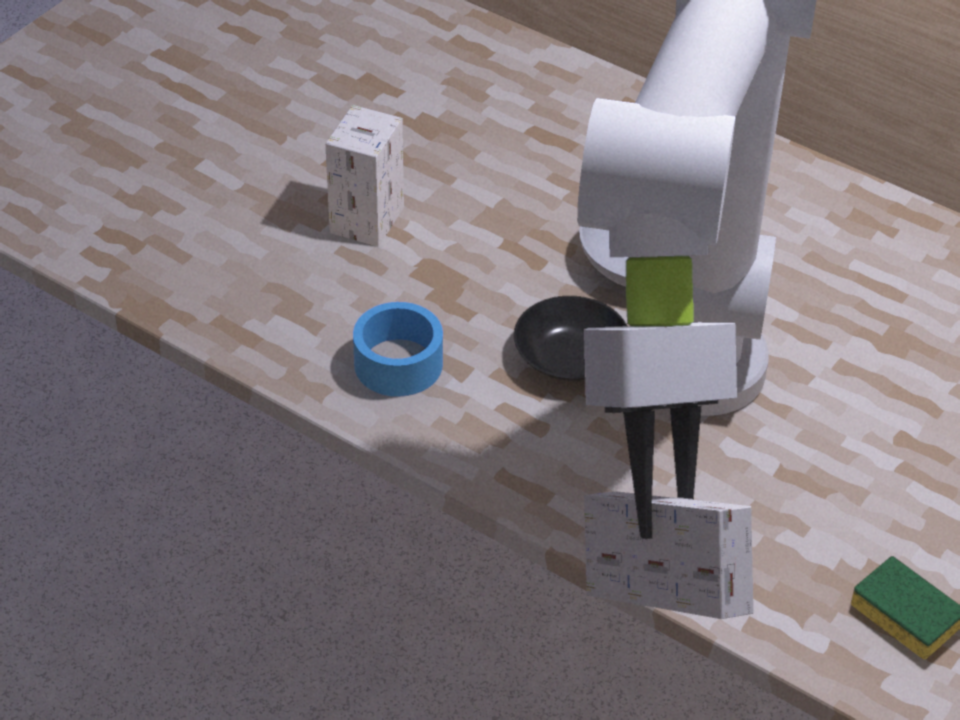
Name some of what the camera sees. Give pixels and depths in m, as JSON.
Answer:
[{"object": "bowl", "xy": [561, 334], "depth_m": 2.229}]

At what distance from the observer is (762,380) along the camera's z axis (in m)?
2.163

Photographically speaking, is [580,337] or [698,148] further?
[580,337]

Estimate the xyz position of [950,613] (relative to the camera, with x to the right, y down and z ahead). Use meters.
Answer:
(0.449, 0.242, 1.940)

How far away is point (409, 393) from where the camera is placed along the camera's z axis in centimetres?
216.5

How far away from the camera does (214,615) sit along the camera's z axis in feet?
9.786

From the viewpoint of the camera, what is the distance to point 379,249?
2327mm

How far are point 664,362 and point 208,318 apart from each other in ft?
2.421

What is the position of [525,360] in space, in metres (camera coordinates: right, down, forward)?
(0.048, 0.001, 2.162)

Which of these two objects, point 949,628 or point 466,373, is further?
point 466,373

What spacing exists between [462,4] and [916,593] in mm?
1079

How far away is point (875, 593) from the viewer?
1.956 metres

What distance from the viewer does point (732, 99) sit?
1.681 meters

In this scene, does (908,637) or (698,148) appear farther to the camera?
(908,637)

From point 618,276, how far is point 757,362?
18.9 cm

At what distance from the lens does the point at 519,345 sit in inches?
86.05

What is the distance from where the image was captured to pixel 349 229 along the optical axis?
7.636 feet

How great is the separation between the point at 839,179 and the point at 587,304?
39.7 centimetres
